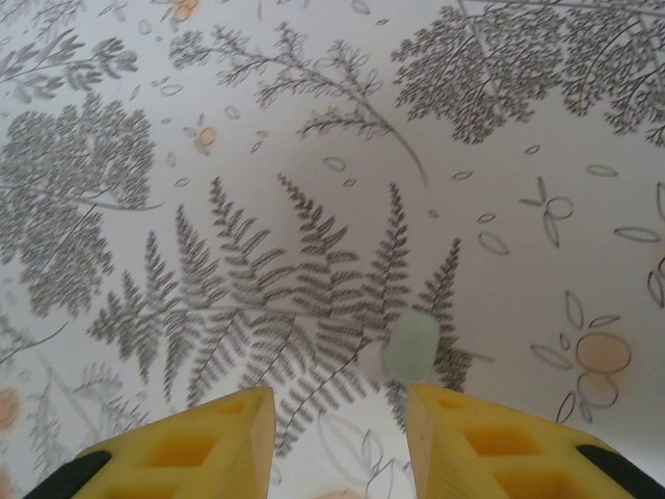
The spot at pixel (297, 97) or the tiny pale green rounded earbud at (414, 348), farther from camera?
The spot at pixel (297, 97).
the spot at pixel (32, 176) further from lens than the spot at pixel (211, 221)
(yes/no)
Yes.
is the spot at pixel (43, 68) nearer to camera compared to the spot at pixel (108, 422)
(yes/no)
No.
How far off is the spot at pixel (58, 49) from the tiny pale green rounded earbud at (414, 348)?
Roughly 23.1 cm.
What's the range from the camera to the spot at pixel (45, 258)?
Roughly 19.3 cm.
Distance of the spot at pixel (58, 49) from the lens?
Roughly 20.8 cm.
